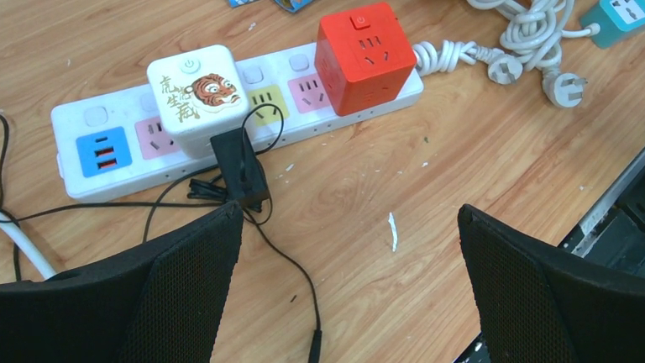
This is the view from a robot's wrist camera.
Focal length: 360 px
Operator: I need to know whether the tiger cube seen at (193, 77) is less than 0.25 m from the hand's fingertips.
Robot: Yep.
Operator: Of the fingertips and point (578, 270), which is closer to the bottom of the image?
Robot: Point (578, 270).
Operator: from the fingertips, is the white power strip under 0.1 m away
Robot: Nope.
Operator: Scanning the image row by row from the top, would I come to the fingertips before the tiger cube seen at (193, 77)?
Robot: Nope.
